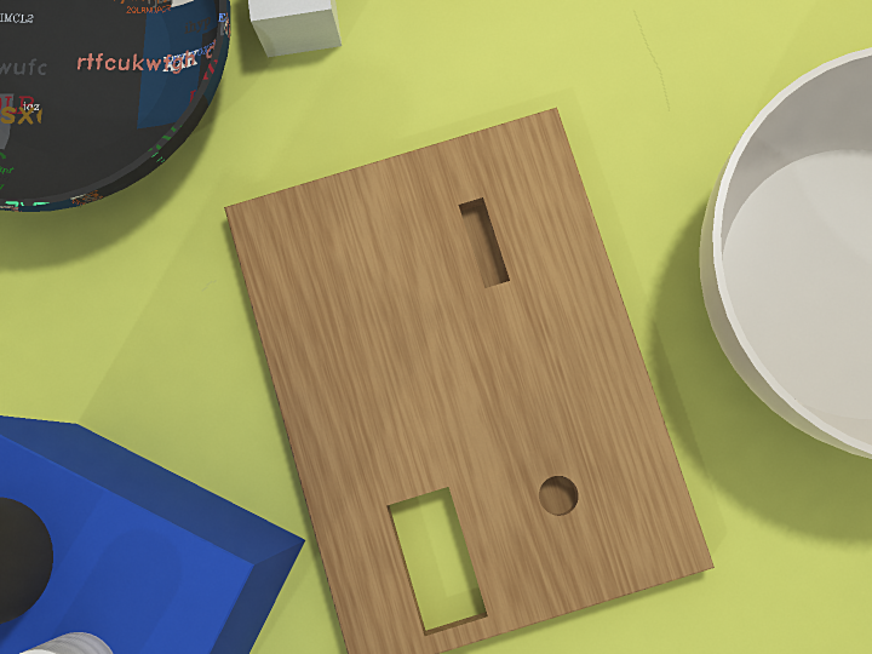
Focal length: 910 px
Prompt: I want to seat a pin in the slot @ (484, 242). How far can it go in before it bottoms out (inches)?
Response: 0.3 inches.

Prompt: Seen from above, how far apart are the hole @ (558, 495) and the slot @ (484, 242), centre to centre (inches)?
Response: 3.5 inches.

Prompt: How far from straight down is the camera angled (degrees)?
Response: 9 deg.

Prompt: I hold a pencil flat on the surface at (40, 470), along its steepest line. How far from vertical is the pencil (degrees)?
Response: 90 deg.

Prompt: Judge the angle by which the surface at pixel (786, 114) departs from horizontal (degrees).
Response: 79 deg.

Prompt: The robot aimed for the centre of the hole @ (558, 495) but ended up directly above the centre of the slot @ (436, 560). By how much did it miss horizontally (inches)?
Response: 1.8 inches.

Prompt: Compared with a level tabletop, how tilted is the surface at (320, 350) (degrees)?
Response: 0 deg.

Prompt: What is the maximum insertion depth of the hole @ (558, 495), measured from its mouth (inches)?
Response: 0.3 inches.

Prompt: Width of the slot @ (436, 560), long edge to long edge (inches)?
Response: 0.8 inches.

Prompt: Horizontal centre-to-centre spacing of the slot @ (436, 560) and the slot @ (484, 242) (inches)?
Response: 4.2 inches.

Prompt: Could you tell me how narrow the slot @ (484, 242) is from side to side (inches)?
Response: 0.4 inches.

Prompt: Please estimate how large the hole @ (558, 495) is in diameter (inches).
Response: 0.5 inches.

